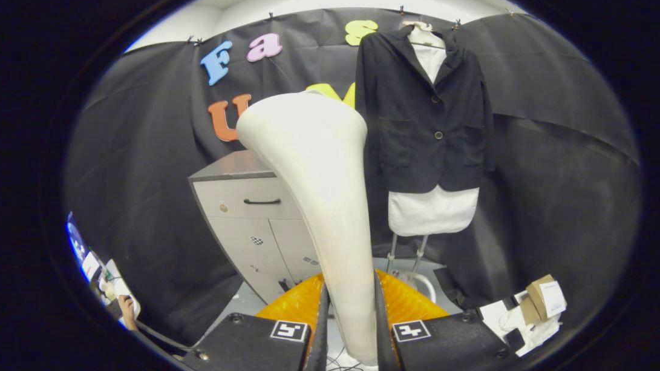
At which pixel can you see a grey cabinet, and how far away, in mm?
(253, 216), 475 mm

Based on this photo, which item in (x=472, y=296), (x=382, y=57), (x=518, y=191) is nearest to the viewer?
(x=382, y=57)

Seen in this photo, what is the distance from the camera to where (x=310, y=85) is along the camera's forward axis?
2.751 ft

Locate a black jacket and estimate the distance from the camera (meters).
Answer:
(426, 119), 0.422 meters

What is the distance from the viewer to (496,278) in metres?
0.574

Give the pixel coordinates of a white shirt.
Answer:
(432, 209)

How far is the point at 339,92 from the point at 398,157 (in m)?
0.595

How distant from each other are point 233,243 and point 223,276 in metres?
0.921

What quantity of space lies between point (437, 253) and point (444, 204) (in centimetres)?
86.5

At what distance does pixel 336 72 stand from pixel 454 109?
2.118 feet

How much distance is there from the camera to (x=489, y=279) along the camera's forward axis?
62.0 cm

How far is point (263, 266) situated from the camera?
557 mm

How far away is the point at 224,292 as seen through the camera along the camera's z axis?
0.993m

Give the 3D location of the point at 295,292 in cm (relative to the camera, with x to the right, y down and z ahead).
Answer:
(-2.4, 7.4, 10.1)

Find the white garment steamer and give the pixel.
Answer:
(320,180)

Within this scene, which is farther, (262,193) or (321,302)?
(262,193)

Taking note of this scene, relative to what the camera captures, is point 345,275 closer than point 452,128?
Yes

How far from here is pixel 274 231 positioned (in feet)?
1.602

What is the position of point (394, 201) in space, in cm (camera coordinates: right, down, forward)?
(18.1, 5.3, 53.2)

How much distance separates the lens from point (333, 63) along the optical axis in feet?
2.588

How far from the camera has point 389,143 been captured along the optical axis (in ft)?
1.520
